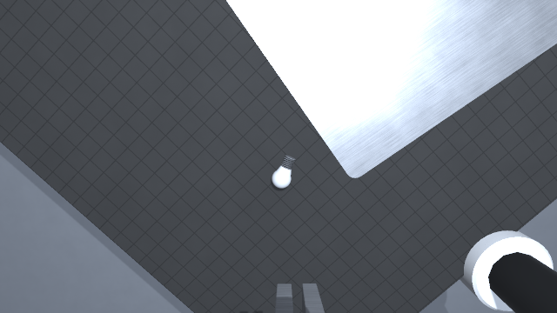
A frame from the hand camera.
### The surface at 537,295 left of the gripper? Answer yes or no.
No.

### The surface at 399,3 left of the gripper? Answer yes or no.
No.

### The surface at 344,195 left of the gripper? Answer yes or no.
No.

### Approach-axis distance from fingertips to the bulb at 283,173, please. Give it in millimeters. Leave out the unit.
221

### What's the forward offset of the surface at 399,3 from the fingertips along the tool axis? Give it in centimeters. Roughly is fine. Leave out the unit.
24

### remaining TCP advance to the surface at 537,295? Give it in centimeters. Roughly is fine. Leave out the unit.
16

